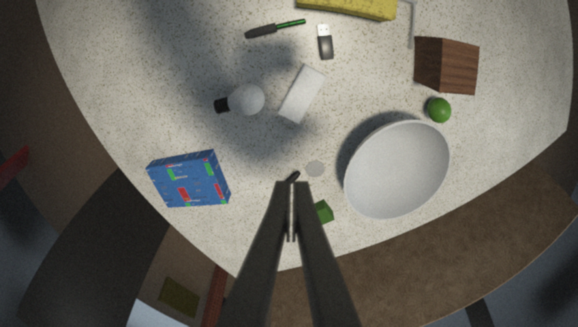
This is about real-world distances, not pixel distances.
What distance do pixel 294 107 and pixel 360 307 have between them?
1.664ft

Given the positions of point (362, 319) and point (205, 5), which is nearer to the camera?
point (205, 5)

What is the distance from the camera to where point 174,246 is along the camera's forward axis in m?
1.52

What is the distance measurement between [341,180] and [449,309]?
0.43 metres

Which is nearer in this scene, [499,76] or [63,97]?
[499,76]

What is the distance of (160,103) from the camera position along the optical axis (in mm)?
227

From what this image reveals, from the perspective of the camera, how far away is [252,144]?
0.846 feet

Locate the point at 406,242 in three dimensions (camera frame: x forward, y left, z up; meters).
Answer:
(0.509, -0.334, -0.224)

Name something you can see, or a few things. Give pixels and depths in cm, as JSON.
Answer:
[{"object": "plug", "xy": [325, 42], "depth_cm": 18.5}, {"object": "coin", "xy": [315, 168], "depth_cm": 27.3}, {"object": "bowl", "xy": [397, 169], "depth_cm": 26.9}, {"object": "bulb", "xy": [241, 101], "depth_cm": 19.6}, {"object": "block", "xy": [301, 93], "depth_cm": 20.5}]

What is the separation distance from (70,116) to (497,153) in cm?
202.0

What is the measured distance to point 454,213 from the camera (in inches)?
18.92

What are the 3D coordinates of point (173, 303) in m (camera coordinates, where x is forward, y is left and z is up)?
(1.758, 1.295, -1.571)

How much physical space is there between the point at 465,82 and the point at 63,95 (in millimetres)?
1875

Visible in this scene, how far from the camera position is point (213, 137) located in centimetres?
25.4

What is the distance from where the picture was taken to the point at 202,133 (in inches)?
9.88

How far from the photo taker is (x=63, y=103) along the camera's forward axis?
2.683 feet

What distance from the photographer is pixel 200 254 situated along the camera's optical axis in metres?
1.55

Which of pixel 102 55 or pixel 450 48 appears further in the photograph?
pixel 102 55
